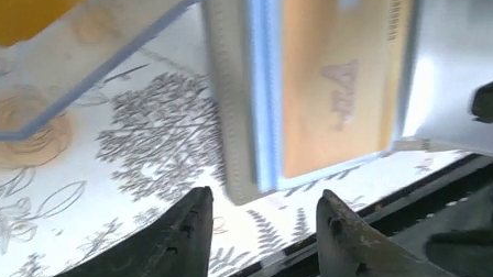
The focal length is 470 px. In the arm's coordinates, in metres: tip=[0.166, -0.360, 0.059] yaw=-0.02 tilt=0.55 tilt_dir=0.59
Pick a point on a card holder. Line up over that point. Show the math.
Card holder: pixel (244, 148)
Where the gripper would land: (208, 126)
Offset right in the image ≈ 0.015 m
Offset up in the image ≈ -0.015 m
Image right, in the arm's axes = (cos(yaw), sin(yaw)) = (cos(-0.02), sin(-0.02)) = (1.000, -0.020)
Image up, in the arm's axes = (-sin(yaw), cos(yaw)) = (0.020, 1.000)
Move = offset right × image right + offset up × image up = 0.015 × (1.000, -0.020) + (-0.015) × (0.020, 1.000) = (0.015, -0.015) m
Goal = tip + move = (0.166, -0.360) + (0.015, -0.015) = (0.181, -0.375) m
Length of the move = √(0.015² + (-0.015)²) = 0.021 m
Already lined up (within 0.02 m)? 0.021 ≥ 0.02, so no
